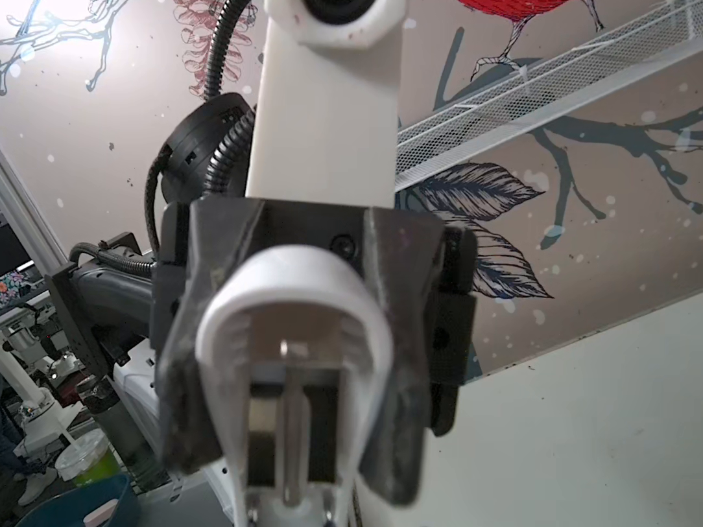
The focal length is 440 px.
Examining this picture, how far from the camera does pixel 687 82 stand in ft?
2.348

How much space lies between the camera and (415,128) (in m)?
0.633

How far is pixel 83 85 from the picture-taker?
0.596 m

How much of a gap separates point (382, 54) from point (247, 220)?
0.195ft

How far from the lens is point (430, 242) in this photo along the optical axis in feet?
0.363

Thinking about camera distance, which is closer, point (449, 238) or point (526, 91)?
point (449, 238)

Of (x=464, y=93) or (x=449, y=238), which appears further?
(x=464, y=93)

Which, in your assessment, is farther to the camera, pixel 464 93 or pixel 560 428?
pixel 464 93

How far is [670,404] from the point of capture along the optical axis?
551 millimetres

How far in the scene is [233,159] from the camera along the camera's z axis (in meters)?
0.202

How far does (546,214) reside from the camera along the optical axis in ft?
2.418

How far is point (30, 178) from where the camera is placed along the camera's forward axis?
61.4 centimetres

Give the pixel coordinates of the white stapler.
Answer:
(293, 323)

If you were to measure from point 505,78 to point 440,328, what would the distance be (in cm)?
57.9

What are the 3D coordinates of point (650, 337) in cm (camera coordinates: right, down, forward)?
(39.9, 9.9, 66.3)

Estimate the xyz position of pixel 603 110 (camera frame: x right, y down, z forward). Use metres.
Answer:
(0.352, -0.201, 0.711)

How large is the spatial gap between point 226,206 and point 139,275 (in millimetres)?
304

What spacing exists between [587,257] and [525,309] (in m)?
0.117
